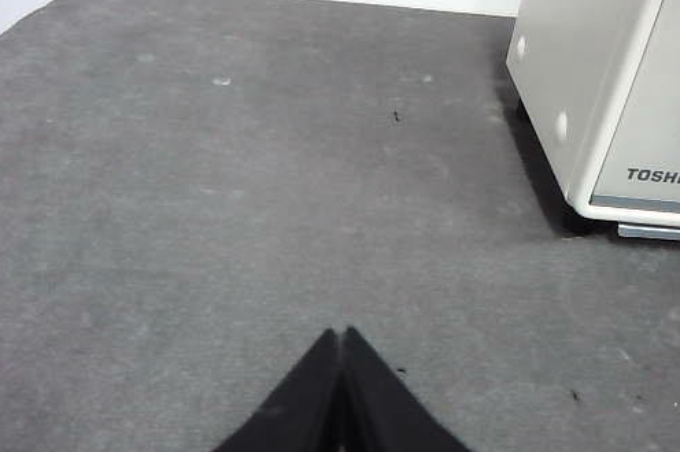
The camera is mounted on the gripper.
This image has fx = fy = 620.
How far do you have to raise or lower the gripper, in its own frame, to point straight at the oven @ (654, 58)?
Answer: The gripper should go 0.030 m up.
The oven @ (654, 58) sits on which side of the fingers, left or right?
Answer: I'm going with right.
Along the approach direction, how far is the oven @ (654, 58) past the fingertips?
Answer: The oven @ (654, 58) is 0.181 m ahead.
